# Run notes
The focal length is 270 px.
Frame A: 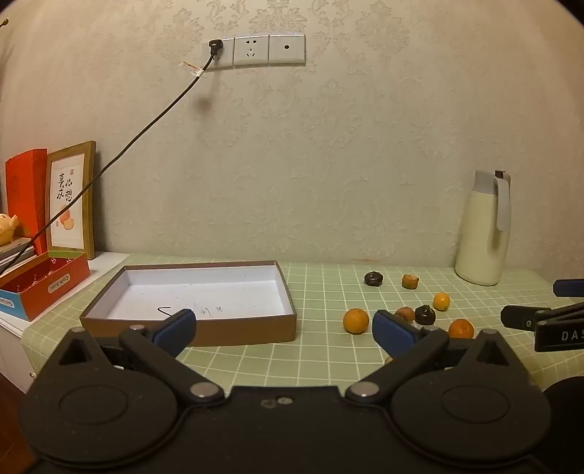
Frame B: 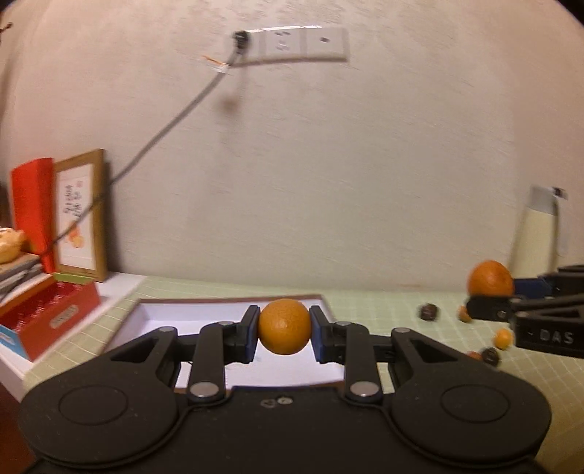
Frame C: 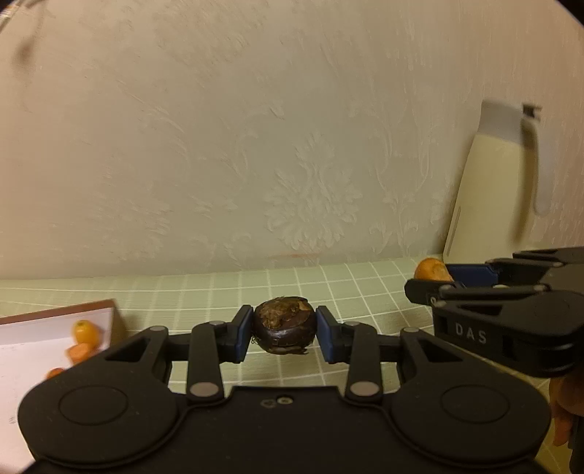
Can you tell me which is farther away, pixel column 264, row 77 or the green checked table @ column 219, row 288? The green checked table @ column 219, row 288
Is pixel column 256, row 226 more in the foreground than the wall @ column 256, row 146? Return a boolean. False
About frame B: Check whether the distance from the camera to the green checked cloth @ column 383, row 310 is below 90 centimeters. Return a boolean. True
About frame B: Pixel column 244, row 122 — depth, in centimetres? 52.4 centimeters
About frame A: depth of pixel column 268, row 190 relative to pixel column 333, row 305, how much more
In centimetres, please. 17.0 centimeters
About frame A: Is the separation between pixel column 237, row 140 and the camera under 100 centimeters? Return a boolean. True
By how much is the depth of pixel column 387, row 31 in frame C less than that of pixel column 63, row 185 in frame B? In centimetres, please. 32.4 centimeters
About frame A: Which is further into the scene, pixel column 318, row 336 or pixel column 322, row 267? Pixel column 322, row 267
